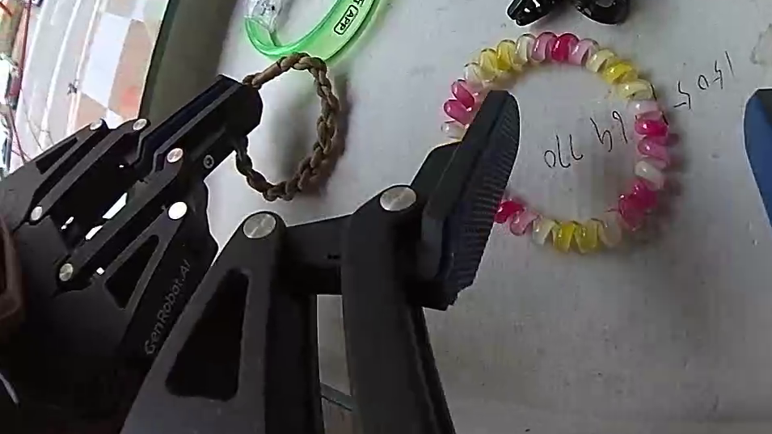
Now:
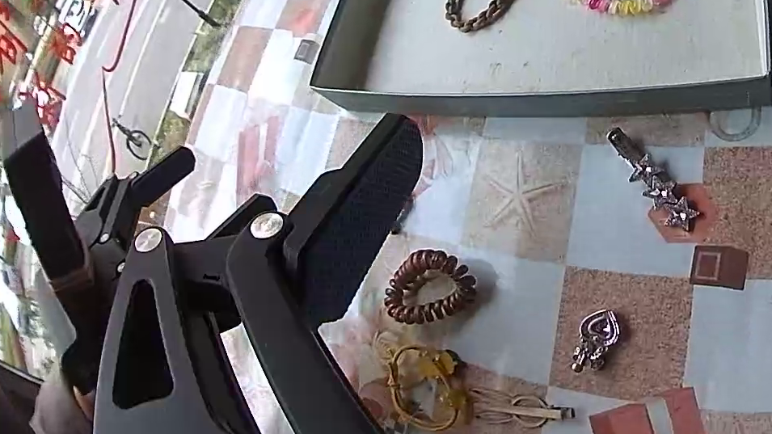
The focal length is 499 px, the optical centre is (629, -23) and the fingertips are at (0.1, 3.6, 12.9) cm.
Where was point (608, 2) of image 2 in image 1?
[530, 217]
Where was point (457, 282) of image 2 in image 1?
out of view
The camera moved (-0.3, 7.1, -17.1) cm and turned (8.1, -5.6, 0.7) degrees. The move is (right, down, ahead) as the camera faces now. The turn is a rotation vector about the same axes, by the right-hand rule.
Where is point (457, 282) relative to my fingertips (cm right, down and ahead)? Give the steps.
Same point in image 1: out of view, so can't triangulate
Estimated depth ≈ 20.7 cm
Right of the camera ≈ -8.7 cm
Down from the camera ≈ 15.5 cm
From the fingertips = (right, down, depth) - fingertips = (-8.7, 15.5, 20.7) - (0.1, 3.6, 12.9) = (-8.8, 11.9, 7.8) cm
Between the fingers? no
